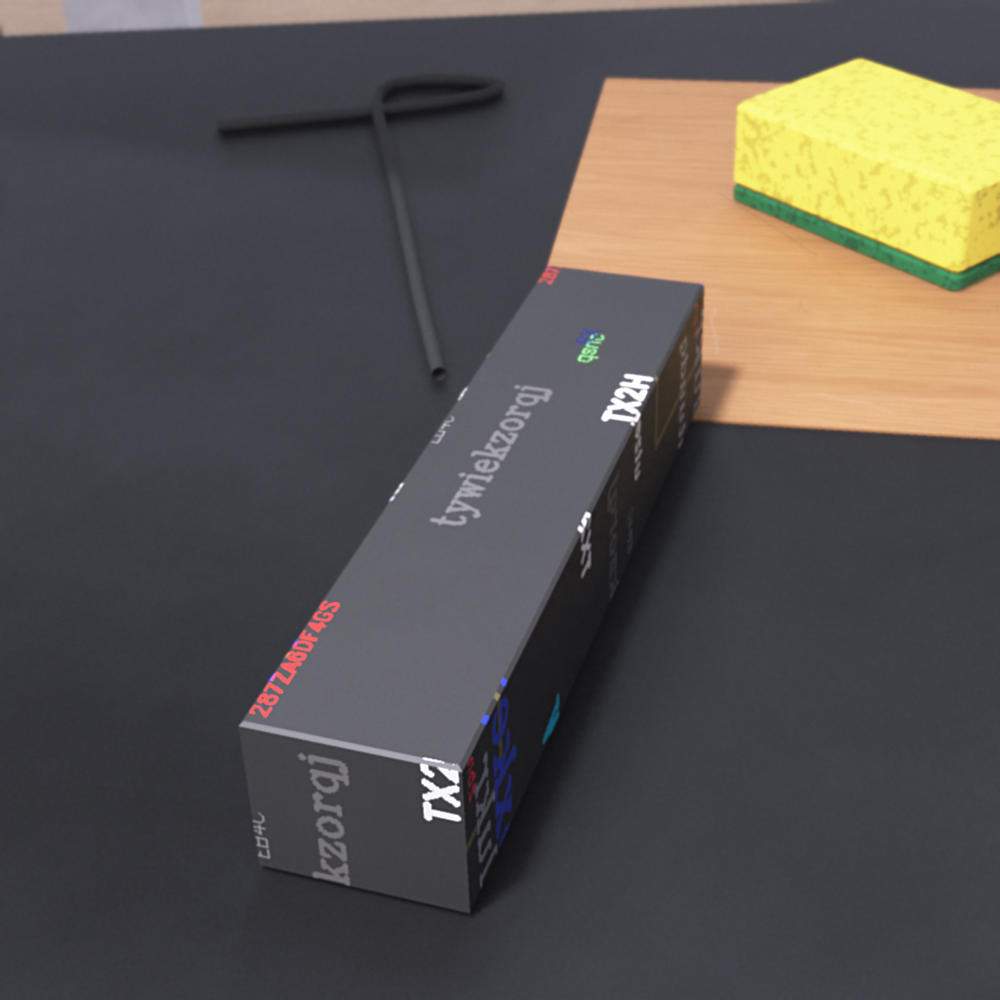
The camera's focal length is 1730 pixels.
What depth would a depth sensor at the camera report for the sponge at x=879, y=169 in inches?
About 21 inches.
What depth would a depth sensor at the camera report for the point at x=434, y=501 in inches?
About 15 inches.
What depth would a depth sensor at the camera report for the box at x=476, y=597 in inches?
About 14 inches.
What depth would a depth sensor at the camera report for the point at x=375, y=719 in inches?
About 13 inches.
What depth would a depth sensor at the camera report for the point at x=988, y=94 in inches?
About 27 inches.
What depth would a depth sensor at the camera report for the point at x=619, y=275 in inches?
About 19 inches.
